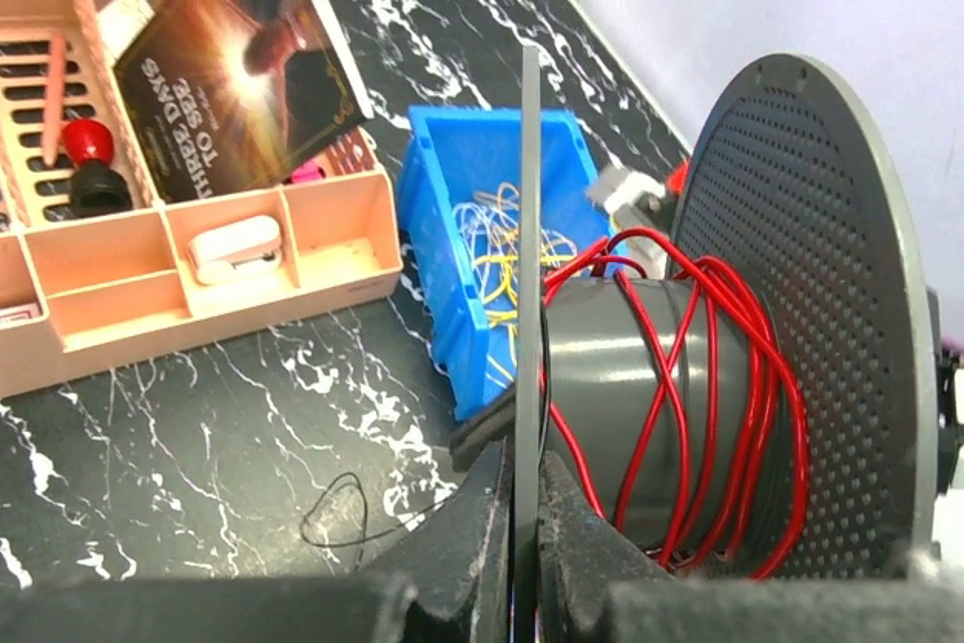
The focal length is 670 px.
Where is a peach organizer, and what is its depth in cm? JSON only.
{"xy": [102, 270], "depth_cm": 46.0}
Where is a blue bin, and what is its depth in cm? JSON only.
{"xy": [461, 154], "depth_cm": 57.8}
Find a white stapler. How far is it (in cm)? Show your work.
Position in the image: (235, 250)
Edges: (193, 262), (281, 238)
Size in the image = sqrt((281 - 193)^2 + (262 - 238)^2) = 91 px
True size: about 6.3 cm
Depth = focal length * true size / size in the image = 670 * 6.3 / 91 = 46.4 cm
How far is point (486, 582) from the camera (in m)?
0.08
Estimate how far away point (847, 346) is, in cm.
12.6
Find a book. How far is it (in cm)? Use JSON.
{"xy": [244, 93], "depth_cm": 46.3}
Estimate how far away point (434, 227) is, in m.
0.53
